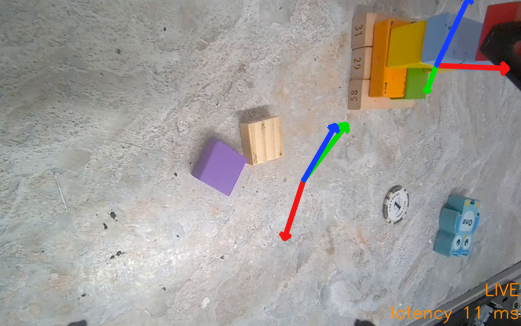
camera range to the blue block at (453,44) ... 225 millimeters
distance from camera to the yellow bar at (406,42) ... 243 millimeters
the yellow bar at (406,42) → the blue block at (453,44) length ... 30 millimeters
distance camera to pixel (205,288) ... 228 millimeters
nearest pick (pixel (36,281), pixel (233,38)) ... pixel (36,281)
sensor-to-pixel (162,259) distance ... 205 millimeters
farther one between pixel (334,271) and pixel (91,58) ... pixel (334,271)
